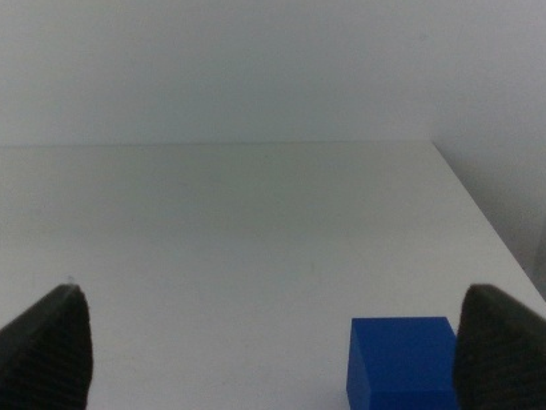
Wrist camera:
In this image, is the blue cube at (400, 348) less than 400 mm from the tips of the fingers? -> Yes.
